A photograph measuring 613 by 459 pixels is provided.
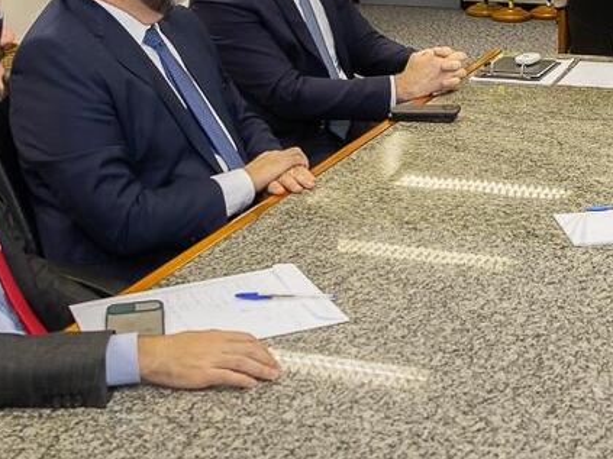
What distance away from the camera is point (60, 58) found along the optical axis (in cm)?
233

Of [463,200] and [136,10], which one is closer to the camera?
[463,200]

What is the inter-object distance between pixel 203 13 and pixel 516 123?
0.97 m

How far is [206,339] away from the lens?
152 centimetres

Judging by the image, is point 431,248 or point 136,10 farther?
point 136,10

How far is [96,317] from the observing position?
1.78 m

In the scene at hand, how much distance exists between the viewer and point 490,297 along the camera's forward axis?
170 cm

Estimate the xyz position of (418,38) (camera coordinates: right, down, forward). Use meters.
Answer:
(0.78, -1.34, 7.92)

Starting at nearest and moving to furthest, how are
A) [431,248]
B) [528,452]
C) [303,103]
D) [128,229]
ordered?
[528,452] → [431,248] → [128,229] → [303,103]

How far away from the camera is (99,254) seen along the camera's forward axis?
2.46m

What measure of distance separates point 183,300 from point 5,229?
0.45m

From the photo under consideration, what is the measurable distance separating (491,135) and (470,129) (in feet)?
0.25

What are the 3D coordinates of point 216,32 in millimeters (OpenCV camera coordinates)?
(-244, -540, 3155)

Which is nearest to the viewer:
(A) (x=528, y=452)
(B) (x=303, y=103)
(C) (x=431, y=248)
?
(A) (x=528, y=452)

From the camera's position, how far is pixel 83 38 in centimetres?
237

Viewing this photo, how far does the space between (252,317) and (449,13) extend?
745 cm

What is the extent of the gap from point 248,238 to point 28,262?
1.32 ft

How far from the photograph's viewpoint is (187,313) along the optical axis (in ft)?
5.60

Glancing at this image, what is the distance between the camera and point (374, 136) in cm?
264

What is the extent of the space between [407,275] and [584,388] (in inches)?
17.3

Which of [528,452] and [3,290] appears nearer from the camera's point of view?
[528,452]

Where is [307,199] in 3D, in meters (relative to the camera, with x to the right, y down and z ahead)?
(0.00, -0.06, 2.22)

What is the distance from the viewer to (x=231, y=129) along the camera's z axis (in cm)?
276
